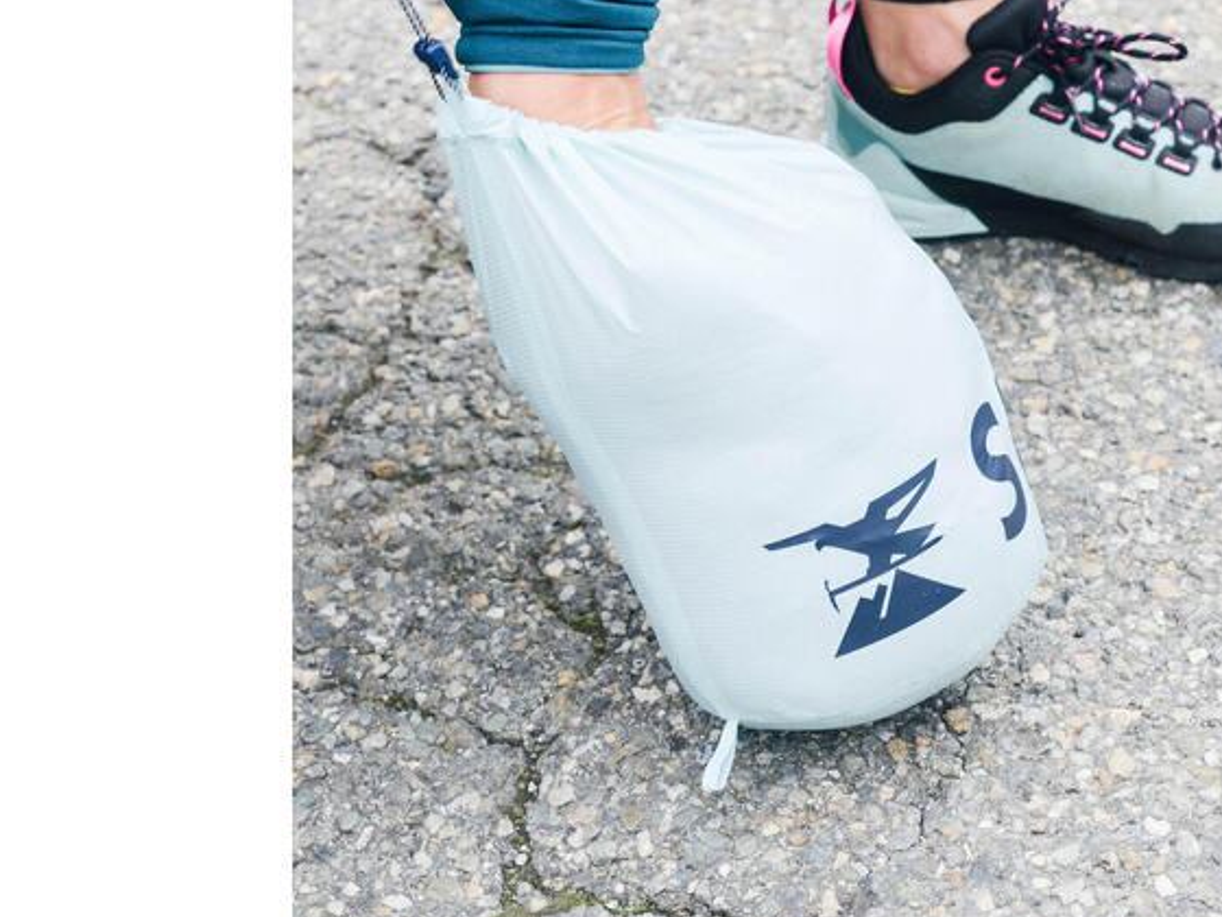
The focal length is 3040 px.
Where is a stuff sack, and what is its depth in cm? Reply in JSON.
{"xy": [753, 405], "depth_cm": 121.1}
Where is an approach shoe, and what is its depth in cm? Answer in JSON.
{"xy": [1083, 151], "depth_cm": 152.3}
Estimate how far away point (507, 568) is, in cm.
137.6
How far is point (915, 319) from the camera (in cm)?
125.1
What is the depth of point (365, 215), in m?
1.592
